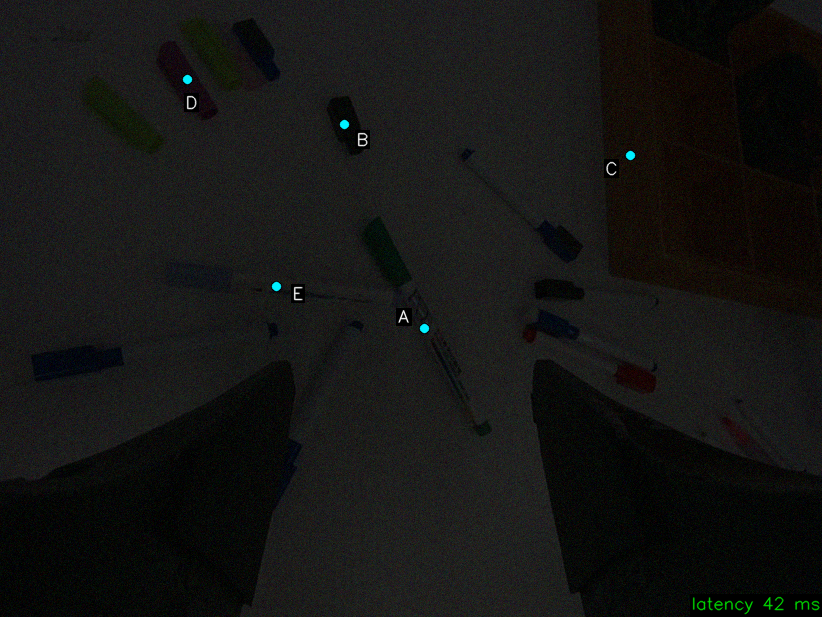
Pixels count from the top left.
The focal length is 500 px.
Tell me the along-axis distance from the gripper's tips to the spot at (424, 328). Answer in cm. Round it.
9 cm
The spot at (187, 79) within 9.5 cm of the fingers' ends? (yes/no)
no
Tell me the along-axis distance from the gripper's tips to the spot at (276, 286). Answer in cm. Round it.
9 cm
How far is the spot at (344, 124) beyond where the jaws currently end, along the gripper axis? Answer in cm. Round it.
19 cm
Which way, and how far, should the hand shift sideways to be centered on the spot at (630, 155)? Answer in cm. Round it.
right by 16 cm
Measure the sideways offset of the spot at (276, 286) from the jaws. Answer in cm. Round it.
left by 7 cm
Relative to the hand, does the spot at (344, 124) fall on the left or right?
left
